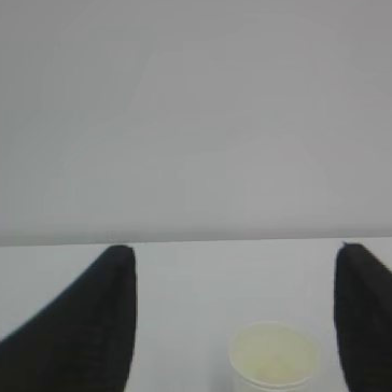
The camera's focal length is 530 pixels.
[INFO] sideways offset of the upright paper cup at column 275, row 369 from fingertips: Right 39 millimeters.
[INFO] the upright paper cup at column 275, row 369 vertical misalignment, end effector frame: Down 284 millimeters.
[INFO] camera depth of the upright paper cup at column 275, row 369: 472 millimeters.
